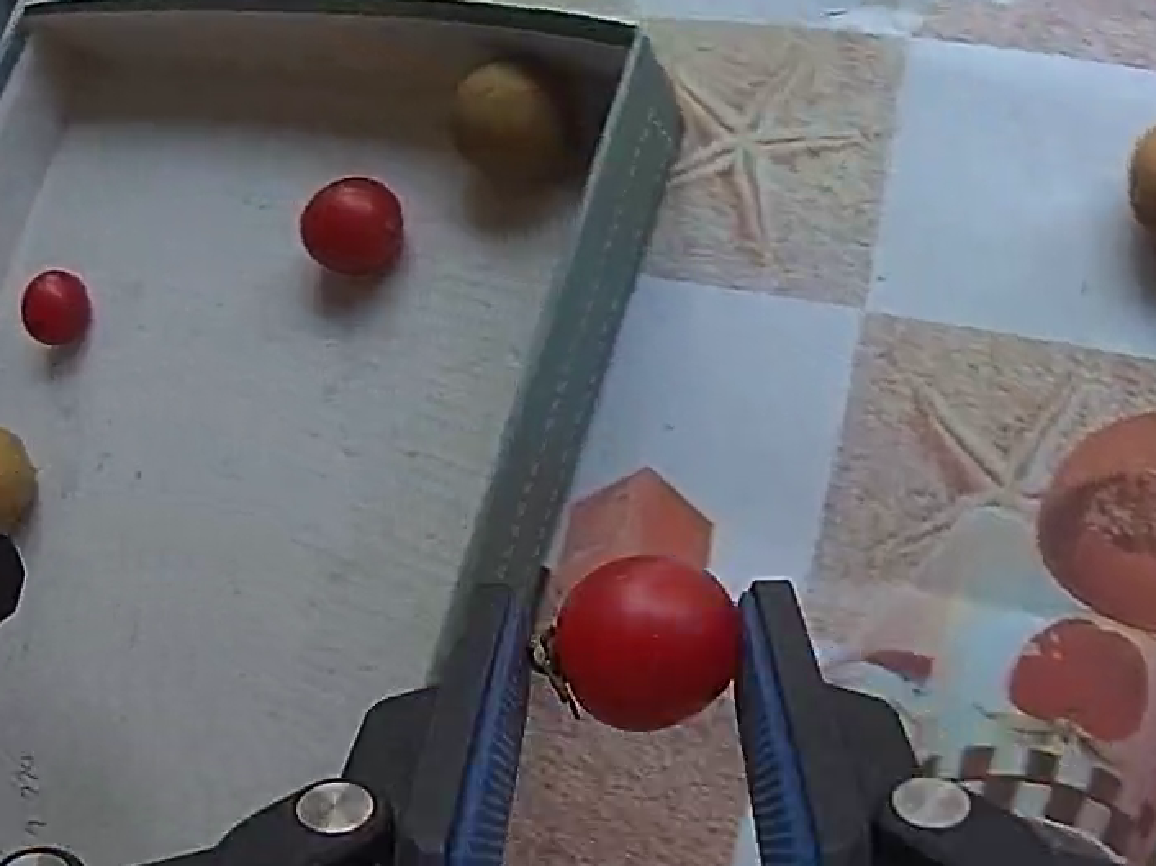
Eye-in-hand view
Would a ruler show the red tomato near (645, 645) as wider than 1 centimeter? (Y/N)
Y
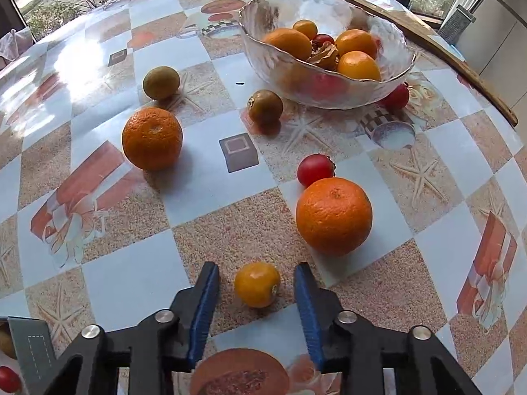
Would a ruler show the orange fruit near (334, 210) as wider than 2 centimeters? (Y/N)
Y
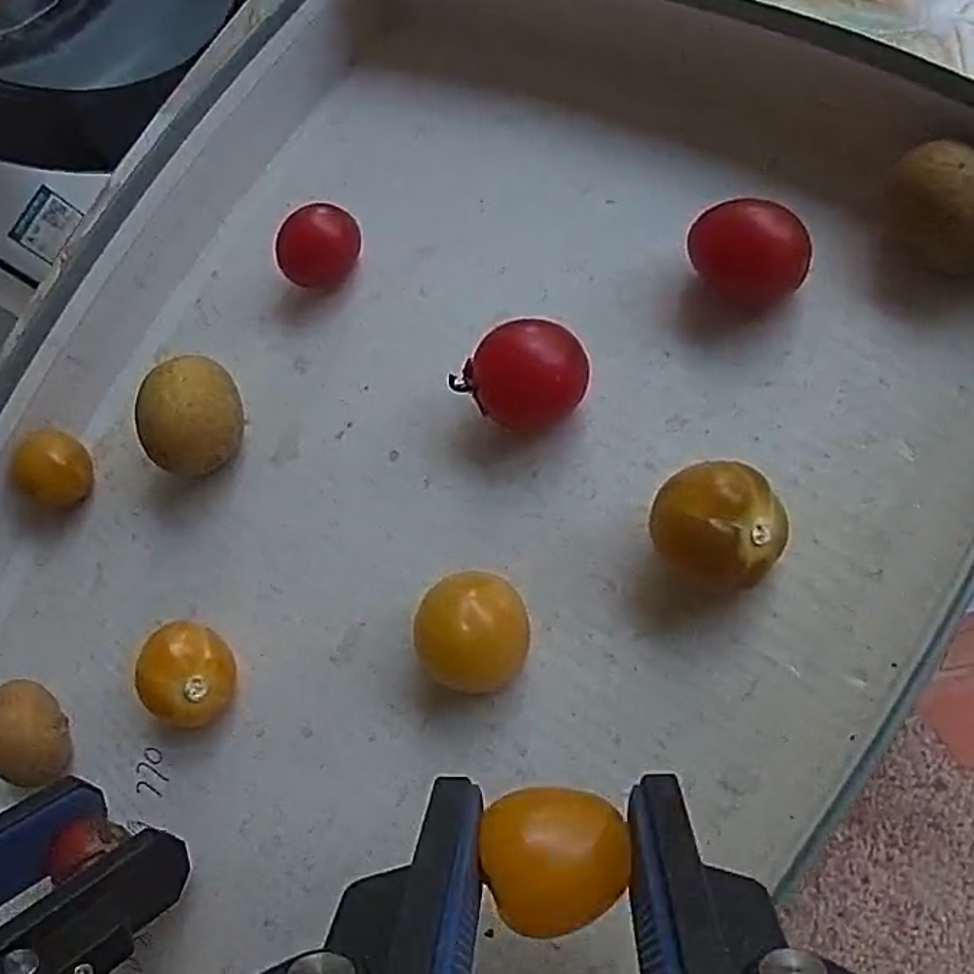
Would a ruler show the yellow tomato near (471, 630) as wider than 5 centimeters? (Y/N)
N
